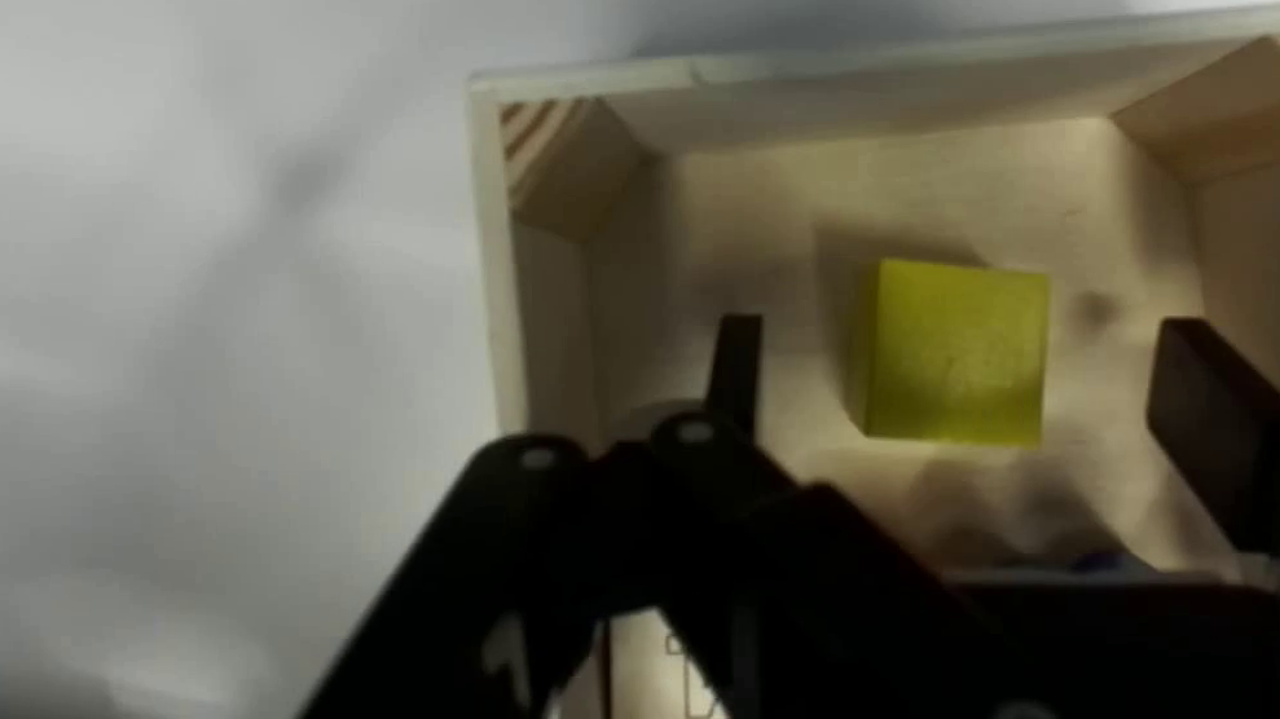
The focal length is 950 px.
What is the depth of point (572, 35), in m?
0.192
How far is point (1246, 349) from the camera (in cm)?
17.8
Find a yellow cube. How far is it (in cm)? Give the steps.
Pixel: (950, 326)
Edge pixels: (942, 440), (956, 266)
Size in pixels = √((956 - 942)² + (440 - 266)²) = 175 px
True size ≈ 3.0 cm
Depth = focal length × true size / size in pixels = 950 × 3.0 / 175 = 16.3 cm
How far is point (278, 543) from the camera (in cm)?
18.4
